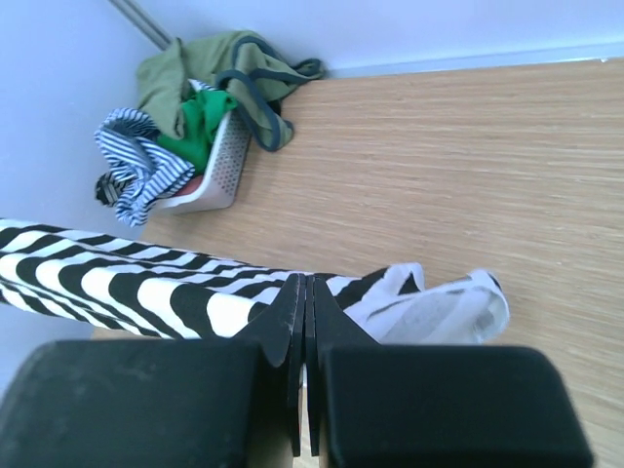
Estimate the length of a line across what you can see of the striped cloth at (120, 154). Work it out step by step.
Real size ≈ 16.3 cm
Endpoints: (97, 129), (161, 197)
Size in pixels = √((161 - 97)² + (197 - 129)²) = 93 px
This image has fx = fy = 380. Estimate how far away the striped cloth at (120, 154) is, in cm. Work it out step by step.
Distance = focal length × real size / size in pixels = 380 × 16.3 / 93 = 66.6 cm
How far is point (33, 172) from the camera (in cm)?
71.3
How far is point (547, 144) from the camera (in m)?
0.467
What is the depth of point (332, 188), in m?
0.611
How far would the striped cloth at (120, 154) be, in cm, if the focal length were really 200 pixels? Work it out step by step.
Distance = focal length × real size / size in pixels = 200 × 16.3 / 93 = 35.1 cm
